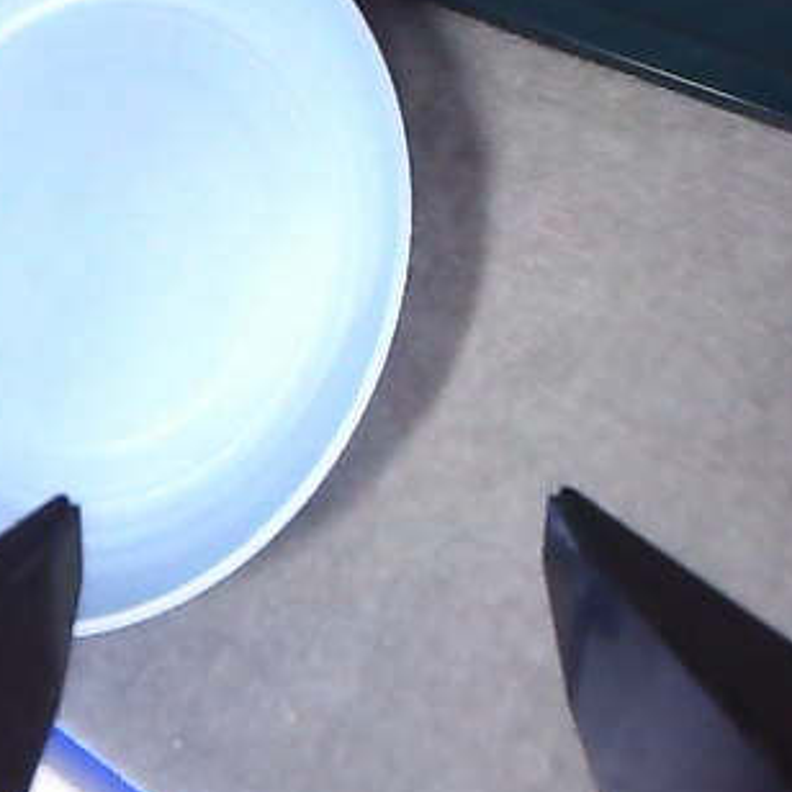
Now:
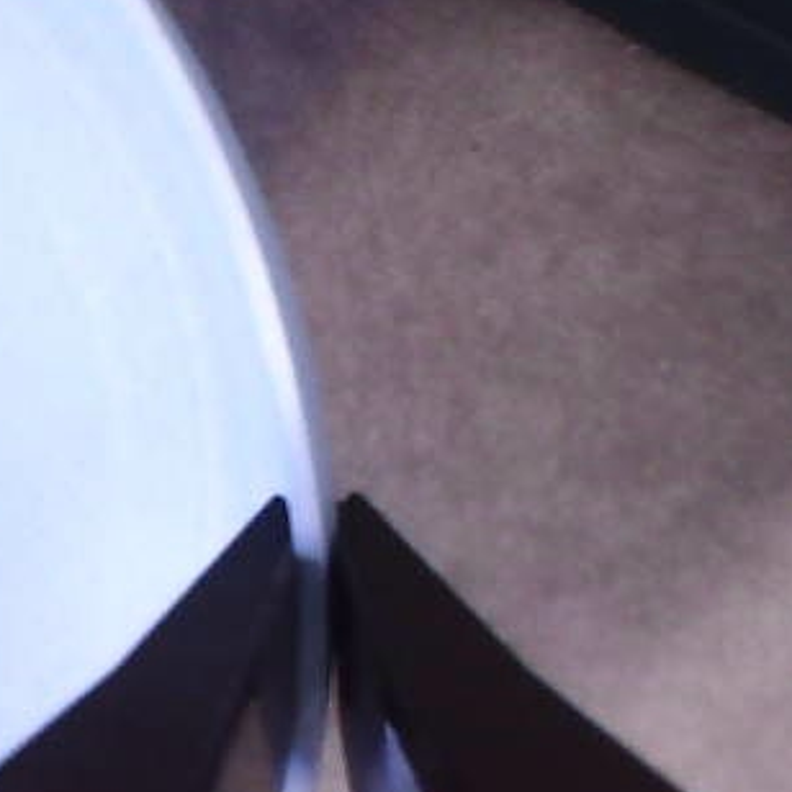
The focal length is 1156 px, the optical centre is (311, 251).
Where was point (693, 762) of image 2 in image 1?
hidden
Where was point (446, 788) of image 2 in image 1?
on the gripper
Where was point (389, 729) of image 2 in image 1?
on the gripper
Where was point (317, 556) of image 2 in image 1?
on the gripper
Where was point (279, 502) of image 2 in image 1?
on the gripper
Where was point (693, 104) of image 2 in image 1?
[553, 71]
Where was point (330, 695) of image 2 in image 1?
on the gripper
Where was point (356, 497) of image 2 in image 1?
on the gripper
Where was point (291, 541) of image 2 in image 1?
on the gripper
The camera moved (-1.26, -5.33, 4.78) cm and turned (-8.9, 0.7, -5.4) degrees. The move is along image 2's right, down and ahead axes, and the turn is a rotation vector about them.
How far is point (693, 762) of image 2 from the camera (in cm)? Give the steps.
Match in image 1: hidden, so can't triangulate
Estimated depth ≈ 22.2 cm
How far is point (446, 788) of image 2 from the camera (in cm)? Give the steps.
Match in image 1: it moves with the camera, so can't triangulate
Estimated depth ≈ 7.0 cm
